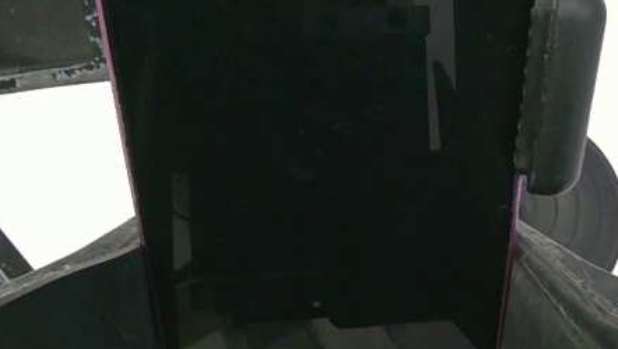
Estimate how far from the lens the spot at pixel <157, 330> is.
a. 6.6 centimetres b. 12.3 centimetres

b

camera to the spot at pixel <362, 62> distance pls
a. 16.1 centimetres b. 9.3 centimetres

b

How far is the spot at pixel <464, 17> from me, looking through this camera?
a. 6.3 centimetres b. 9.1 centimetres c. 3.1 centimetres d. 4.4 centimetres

b

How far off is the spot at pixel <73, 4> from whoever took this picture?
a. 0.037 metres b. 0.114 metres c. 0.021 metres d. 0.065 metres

b

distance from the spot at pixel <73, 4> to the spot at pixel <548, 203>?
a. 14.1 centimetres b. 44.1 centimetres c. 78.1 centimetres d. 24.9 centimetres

d

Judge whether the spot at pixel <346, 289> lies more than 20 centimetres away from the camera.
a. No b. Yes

a

